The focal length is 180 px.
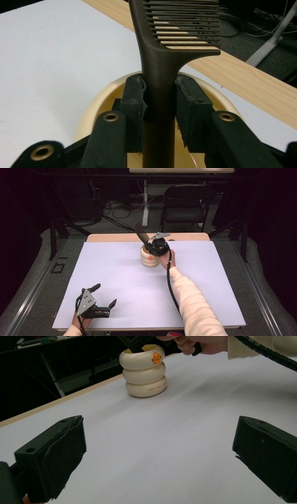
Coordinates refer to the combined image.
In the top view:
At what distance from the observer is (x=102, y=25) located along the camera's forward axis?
1.099 feet

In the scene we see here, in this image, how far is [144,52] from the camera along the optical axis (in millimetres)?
94

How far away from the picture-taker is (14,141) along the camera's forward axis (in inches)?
7.39

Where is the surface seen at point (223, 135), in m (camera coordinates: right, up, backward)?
(0.025, -0.017, -0.061)

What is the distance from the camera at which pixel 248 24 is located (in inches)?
61.67

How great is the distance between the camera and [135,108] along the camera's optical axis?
7.5cm

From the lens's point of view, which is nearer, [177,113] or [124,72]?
[177,113]

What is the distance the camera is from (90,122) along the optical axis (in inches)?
3.71

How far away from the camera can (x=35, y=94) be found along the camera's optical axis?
0.227m

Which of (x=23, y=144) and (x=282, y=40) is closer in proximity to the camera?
(x=23, y=144)

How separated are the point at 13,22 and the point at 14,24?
0.033 feet

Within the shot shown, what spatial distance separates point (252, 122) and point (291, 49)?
1.507 m

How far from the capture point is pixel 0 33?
304 millimetres

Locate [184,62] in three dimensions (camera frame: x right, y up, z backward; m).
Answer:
(0.019, 0.011, -0.095)

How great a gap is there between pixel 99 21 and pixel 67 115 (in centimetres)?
20.7

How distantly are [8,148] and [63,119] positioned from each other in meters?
0.057

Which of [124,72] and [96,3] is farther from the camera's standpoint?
[96,3]
